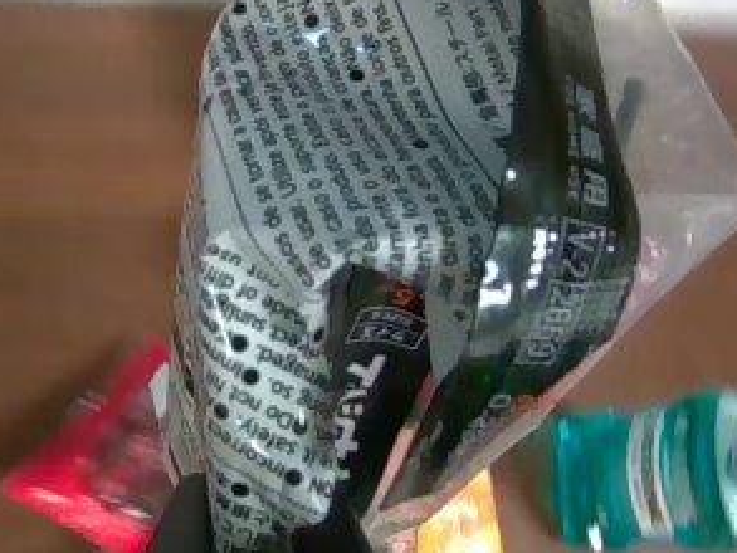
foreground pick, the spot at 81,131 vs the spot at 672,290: spot at 81,131
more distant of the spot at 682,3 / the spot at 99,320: spot at 682,3
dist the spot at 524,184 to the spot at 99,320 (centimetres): 40.9
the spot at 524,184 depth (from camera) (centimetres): 7.8
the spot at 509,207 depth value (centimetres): 7.7
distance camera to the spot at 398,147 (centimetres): 7.9
